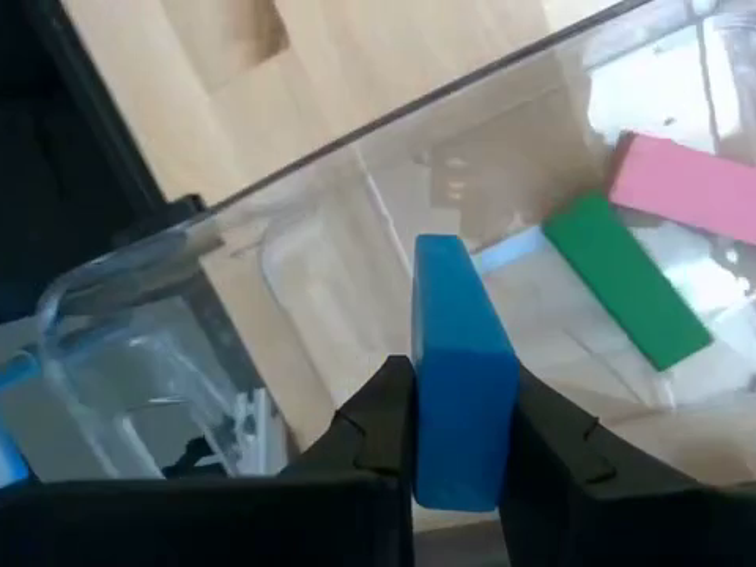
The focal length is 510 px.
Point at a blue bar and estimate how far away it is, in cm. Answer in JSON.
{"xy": [457, 370], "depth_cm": 7.9}
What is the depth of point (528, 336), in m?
0.23
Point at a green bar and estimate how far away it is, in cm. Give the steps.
Location: (624, 281)
Endpoints: (568, 206), (688, 356)
Span in the image = sqrt((688 - 568)^2 + (356 - 206)^2) = 192 px
True span: about 7.5 cm
Depth = focal length * true span / span in the image = 510 * 7.5 / 192 = 19.9 cm
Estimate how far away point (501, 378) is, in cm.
7.9
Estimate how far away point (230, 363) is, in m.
0.27
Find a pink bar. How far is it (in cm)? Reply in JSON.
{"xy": [734, 196], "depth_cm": 17.3}
